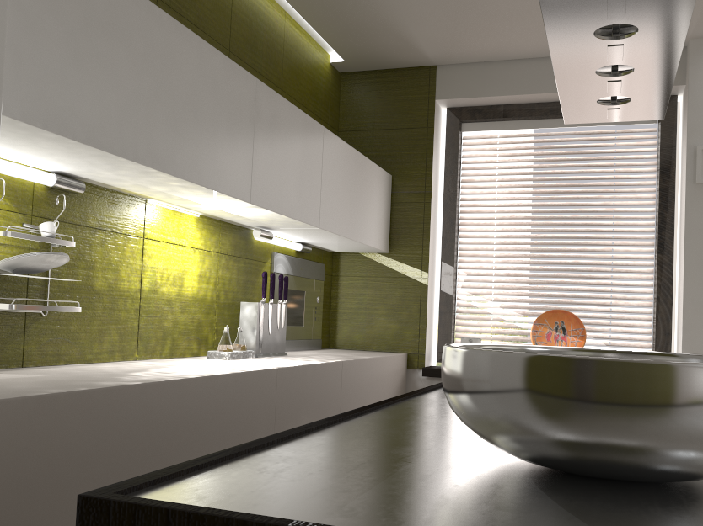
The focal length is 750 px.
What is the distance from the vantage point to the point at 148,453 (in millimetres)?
1750

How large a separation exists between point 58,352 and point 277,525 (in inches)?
73.8

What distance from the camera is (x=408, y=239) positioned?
4115mm

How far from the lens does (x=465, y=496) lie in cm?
54

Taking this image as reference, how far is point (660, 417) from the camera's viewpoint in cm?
53

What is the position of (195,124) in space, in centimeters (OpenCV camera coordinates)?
(-46, -40, 218)

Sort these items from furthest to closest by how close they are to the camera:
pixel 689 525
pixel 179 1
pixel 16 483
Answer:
1. pixel 179 1
2. pixel 16 483
3. pixel 689 525

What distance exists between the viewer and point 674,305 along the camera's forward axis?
397 centimetres

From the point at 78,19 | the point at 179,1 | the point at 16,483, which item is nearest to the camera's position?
the point at 16,483

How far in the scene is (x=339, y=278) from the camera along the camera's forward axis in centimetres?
423

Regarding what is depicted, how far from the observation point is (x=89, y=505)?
47 cm

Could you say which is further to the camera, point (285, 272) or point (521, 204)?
point (521, 204)

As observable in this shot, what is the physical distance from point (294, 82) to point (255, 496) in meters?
3.37

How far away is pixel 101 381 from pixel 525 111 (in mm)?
3063

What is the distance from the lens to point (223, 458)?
0.62 meters

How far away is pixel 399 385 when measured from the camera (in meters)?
3.91

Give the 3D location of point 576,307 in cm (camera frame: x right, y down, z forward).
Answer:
(120, 24, 400)

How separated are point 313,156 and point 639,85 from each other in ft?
4.24

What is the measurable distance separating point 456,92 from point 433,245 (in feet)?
2.76

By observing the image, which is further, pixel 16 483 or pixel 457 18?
pixel 457 18

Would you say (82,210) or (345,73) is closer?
(82,210)

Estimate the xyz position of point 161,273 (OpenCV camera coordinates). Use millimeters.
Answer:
(-668, 39, 2613)

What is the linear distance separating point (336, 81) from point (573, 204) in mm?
1480
